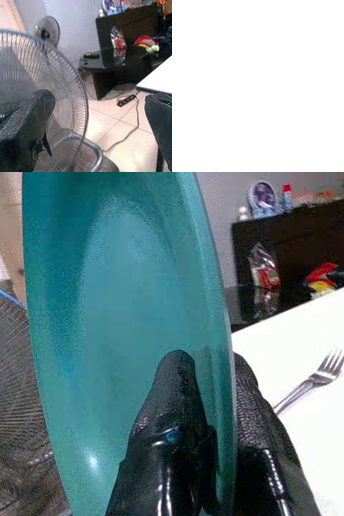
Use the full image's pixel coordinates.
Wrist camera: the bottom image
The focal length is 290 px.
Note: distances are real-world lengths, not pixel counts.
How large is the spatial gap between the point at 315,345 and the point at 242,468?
45.8 cm

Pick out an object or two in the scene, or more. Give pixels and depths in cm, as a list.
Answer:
- fork (310,380): 37.7 cm
- plate (121,315): 14.2 cm

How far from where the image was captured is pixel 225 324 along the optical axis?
6.0 cm

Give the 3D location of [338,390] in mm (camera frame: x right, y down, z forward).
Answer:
(201, 57, 346)

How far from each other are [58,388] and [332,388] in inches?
12.35

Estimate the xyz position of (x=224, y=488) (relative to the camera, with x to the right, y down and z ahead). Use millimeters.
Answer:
(11, 31, 62)

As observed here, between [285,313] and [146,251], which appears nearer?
[146,251]

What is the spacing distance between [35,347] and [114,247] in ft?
0.375

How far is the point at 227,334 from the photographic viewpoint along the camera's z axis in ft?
0.197

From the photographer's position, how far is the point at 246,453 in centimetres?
6.0

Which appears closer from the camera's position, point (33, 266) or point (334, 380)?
point (33, 266)

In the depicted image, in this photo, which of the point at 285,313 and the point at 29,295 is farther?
the point at 285,313

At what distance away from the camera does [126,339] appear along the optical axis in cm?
14.3

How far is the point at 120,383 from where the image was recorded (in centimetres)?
16.5

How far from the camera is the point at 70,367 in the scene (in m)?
0.207

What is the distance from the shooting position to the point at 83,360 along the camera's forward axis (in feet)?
0.655

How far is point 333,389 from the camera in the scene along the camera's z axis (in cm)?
34.9

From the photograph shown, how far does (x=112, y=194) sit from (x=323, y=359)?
15.38 inches
